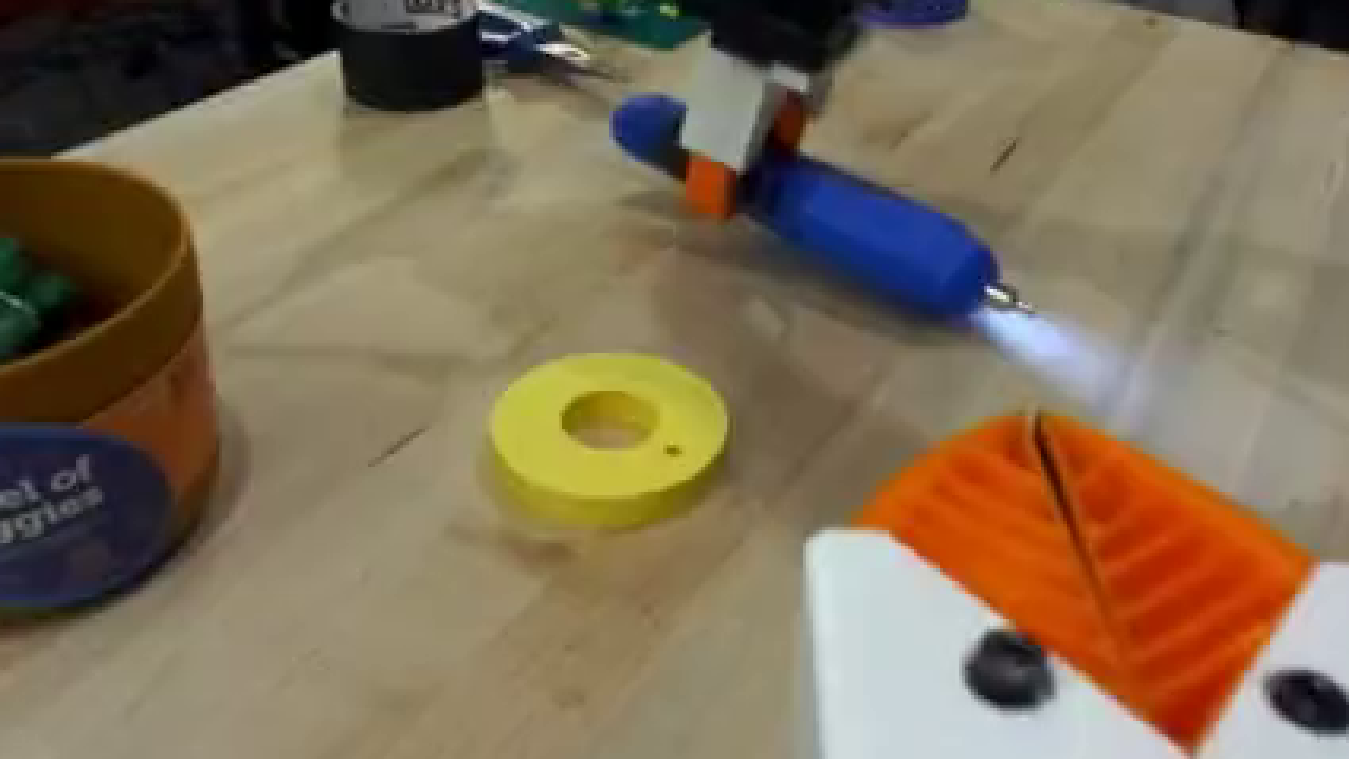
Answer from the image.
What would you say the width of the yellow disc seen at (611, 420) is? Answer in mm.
About 85 millimeters.

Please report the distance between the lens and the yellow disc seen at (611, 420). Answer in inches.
About 17.7 inches.

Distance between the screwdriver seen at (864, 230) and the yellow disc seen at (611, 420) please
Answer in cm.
About 15.4 centimeters.

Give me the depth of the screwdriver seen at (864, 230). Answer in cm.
About 52.3 centimeters.

